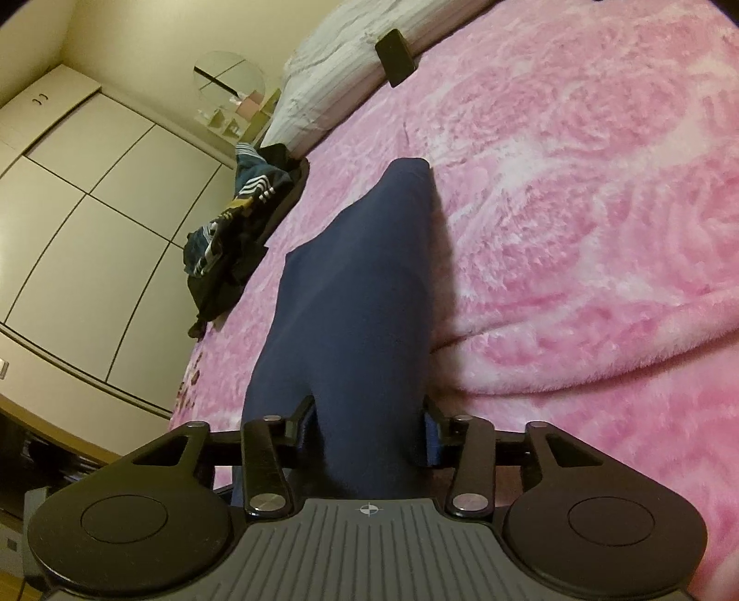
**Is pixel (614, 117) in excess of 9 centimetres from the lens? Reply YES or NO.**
YES

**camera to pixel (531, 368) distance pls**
13.1 centimetres

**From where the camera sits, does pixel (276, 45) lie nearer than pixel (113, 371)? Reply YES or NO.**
NO

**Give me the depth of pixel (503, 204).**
21.2 centimetres

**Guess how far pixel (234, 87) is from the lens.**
156.3 centimetres

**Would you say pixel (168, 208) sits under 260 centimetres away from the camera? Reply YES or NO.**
YES

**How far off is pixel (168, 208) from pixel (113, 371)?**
93.0 centimetres

